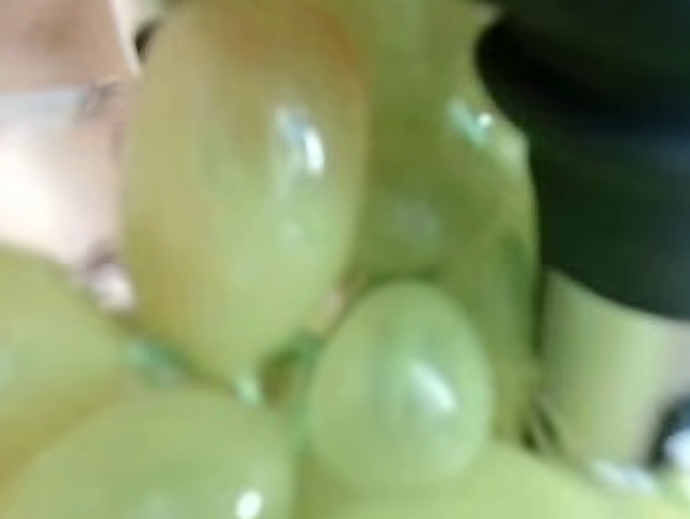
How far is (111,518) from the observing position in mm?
64

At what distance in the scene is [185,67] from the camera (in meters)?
0.074

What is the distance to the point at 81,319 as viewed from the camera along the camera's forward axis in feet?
0.263

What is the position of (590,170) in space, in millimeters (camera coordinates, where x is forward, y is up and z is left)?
(61, 9, -24)

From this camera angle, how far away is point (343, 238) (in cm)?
7.8

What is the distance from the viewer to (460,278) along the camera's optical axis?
85mm

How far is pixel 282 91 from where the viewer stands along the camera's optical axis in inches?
2.77

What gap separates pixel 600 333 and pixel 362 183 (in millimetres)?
35

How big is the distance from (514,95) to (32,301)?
0.204 ft

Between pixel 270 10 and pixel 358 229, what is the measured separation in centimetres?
2.9

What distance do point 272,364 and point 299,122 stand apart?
1.28 inches

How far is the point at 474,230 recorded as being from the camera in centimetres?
8.4

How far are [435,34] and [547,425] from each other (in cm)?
5.6

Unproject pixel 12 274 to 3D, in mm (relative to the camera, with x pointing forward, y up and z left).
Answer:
(79, -2, 42)

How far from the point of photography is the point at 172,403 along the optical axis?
76 millimetres

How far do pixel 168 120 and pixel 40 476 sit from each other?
4.3 centimetres

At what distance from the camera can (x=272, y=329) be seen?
0.259 feet

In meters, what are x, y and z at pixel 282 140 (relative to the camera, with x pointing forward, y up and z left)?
(0.070, 0.014, 0.007)
